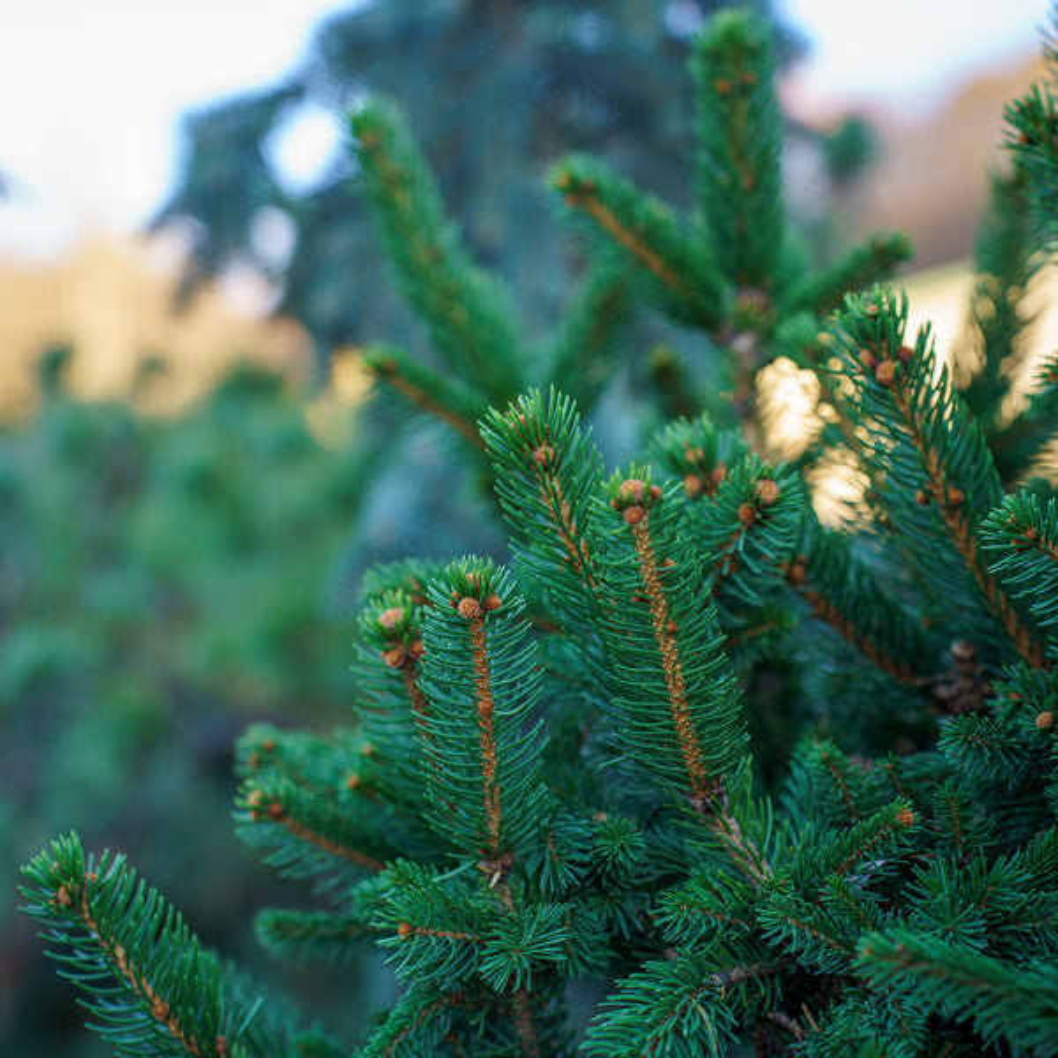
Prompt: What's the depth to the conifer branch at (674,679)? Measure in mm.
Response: approx. 284 mm

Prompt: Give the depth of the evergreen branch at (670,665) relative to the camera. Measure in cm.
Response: approx. 28.4 cm

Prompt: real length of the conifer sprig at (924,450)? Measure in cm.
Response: approx. 10.4 cm

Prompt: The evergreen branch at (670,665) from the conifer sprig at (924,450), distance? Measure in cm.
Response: approx. 9.2 cm

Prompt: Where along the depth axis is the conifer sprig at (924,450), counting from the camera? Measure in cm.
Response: approx. 31.5 cm

